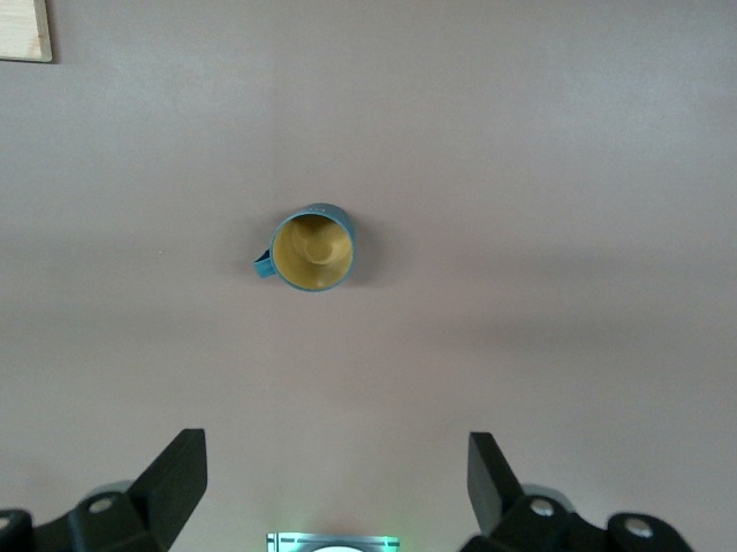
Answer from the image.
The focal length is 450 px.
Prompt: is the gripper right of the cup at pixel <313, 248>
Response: Yes.

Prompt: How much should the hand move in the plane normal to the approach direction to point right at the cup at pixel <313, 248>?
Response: Left by 0.054 meters, up by 0.051 meters.

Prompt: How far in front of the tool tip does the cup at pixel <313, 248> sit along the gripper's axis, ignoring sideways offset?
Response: Around 0.379 meters.

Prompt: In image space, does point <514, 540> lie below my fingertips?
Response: Yes.

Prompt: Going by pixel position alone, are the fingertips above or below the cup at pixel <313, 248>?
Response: Below.

